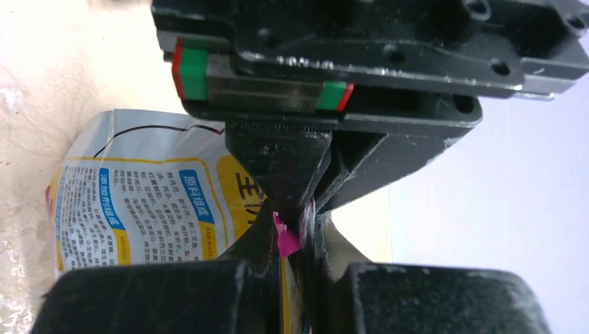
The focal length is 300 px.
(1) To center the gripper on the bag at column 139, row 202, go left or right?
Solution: left
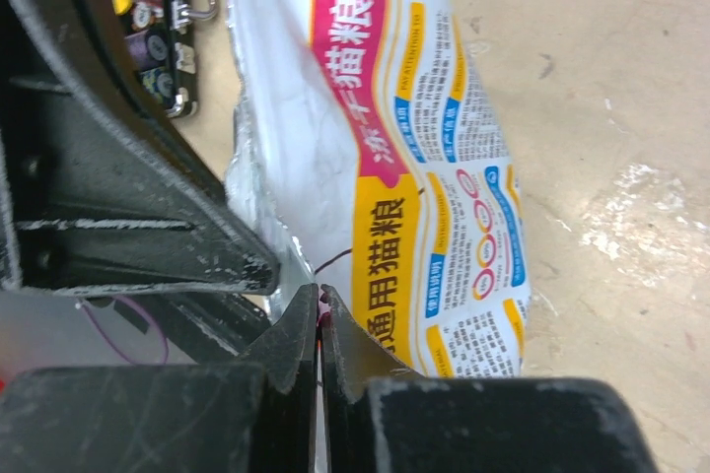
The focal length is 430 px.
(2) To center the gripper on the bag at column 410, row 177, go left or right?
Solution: right
